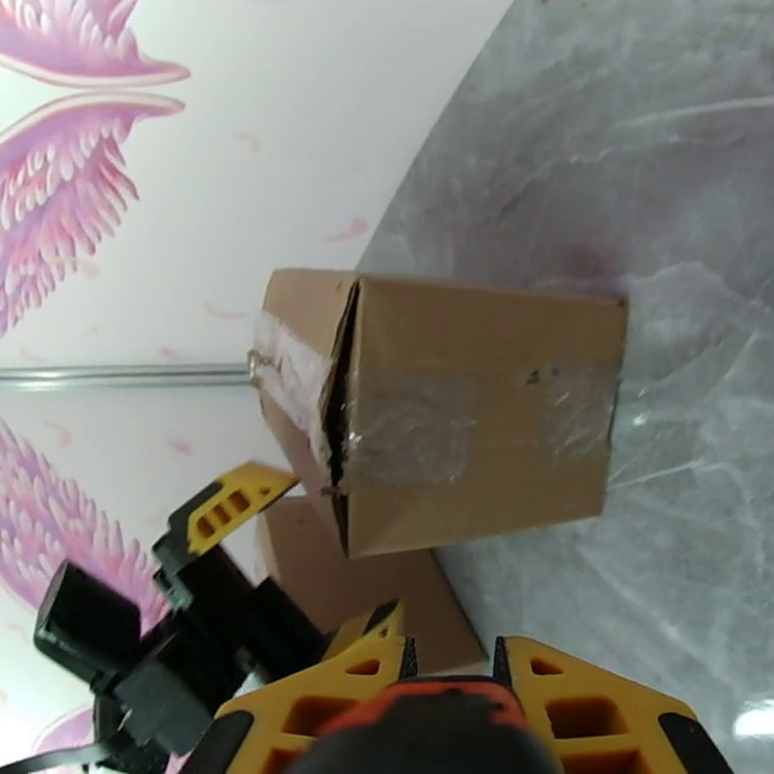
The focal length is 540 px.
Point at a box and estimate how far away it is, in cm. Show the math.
Location: (437, 413)
Edges: (416, 548), (444, 282)
Size in pixels = √((444 − 416)² + (548 − 282)²) = 267 px
Real size ≈ 12.9 cm
Distance from the camera = focal length × real size / size in pixels = 540 × 12.9 / 267 = 26.1 cm
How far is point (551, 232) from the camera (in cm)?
36.1
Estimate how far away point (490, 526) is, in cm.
28.1
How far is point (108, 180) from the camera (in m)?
0.467
